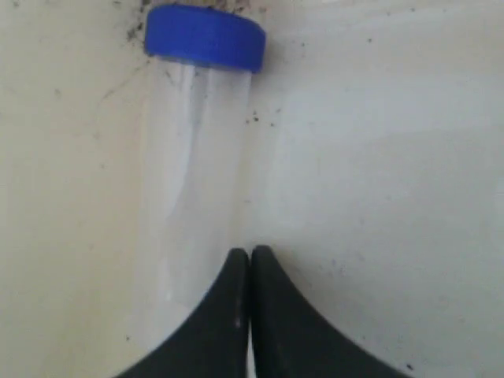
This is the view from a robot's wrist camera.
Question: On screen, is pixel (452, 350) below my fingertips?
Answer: Yes

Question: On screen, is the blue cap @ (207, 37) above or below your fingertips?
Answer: Above

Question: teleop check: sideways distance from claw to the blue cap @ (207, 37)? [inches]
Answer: Left by 0.5 inches

